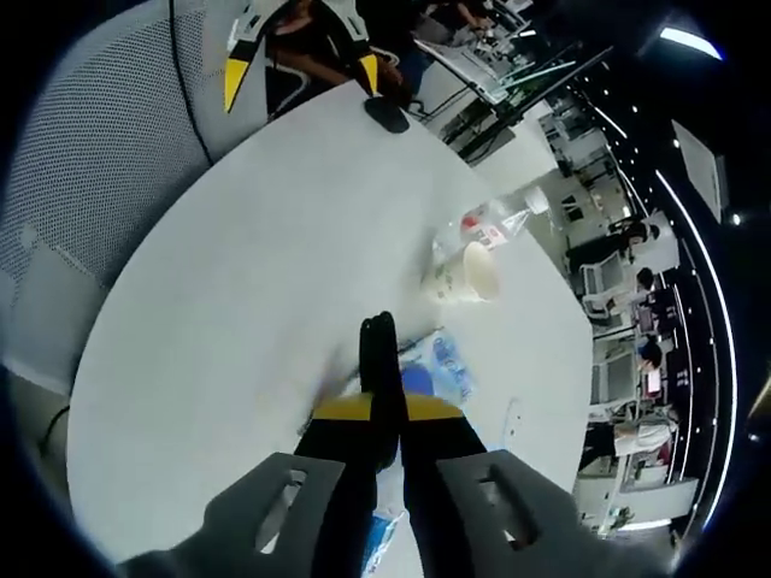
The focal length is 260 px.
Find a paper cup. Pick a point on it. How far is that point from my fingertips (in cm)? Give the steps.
Where the fingertips would meet: pixel (410, 388), depth: about 12.8 cm
Paper cup: pixel (466, 277), depth: about 27.3 cm
Ahead = object depth - fingertip depth = 27.3 - 12.8 = 14.5 cm
Right of the fingertips: about 7.5 cm
Down from the fingertips: about -6.3 cm
Distance = sqrt(ahead^2 + right^2 + down^2) = sqrt(14.5^2 + 7.5^2 + (-6.3)^2) = 17.5 cm
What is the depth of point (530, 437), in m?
0.39
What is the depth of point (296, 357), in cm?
22.8
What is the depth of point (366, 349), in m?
0.13
